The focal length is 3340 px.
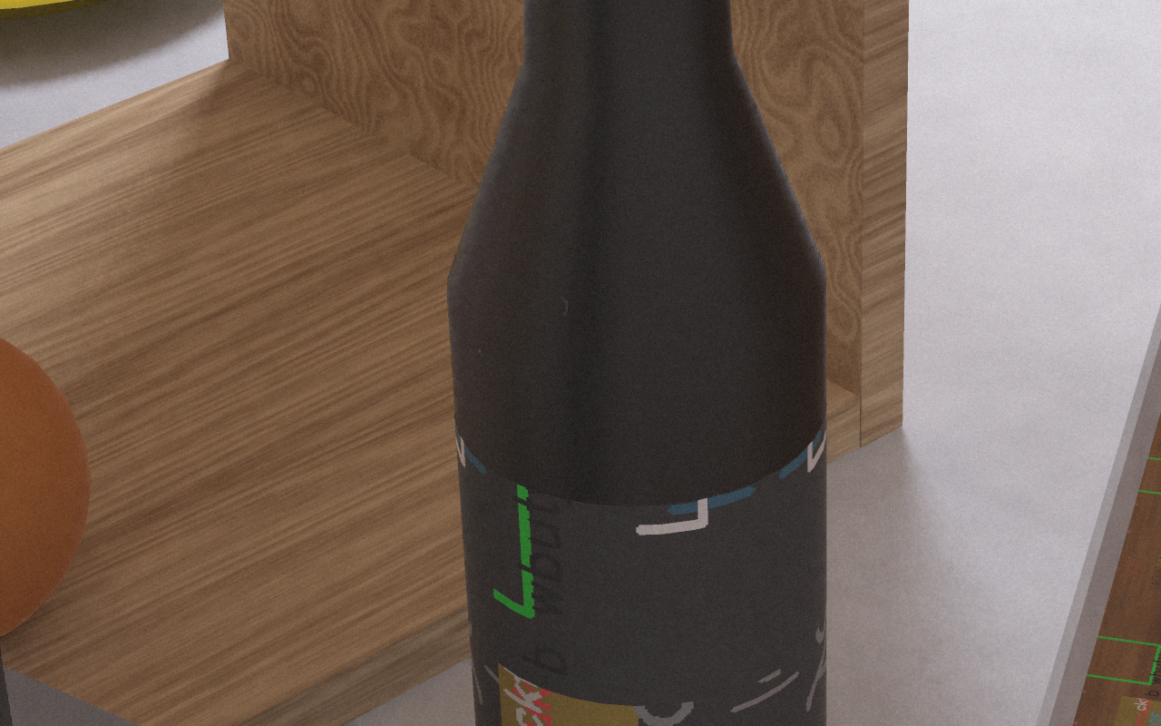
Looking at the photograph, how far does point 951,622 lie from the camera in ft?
2.229

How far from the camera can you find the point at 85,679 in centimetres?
65.2

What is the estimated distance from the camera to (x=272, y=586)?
26.63 inches

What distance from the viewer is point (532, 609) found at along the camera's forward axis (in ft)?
1.745

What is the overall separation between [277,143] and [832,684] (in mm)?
248

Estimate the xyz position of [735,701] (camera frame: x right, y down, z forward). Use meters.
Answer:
(0.025, 0.054, 0.538)

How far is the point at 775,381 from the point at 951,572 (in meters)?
0.192

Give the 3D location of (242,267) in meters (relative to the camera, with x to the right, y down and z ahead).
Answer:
(-0.080, -0.023, 0.788)

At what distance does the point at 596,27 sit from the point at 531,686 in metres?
0.115

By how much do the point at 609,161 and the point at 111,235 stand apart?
12.95 inches

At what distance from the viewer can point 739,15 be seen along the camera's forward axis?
2.333 ft

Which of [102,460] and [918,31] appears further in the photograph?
[918,31]

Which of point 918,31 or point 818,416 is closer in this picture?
point 818,416

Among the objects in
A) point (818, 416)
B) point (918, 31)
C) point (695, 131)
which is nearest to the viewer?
point (695, 131)

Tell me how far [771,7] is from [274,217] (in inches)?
6.32

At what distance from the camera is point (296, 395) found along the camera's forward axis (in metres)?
0.738

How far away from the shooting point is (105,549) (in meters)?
0.690

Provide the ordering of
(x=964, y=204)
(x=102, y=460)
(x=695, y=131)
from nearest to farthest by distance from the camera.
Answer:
(x=695, y=131), (x=102, y=460), (x=964, y=204)

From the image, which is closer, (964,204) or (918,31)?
(964,204)

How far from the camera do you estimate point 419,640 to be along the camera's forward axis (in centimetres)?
66.3

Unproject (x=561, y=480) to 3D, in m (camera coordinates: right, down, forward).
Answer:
(-0.003, 0.018, 0.515)

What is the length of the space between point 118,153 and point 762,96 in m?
0.198

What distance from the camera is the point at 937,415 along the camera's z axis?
74.6cm
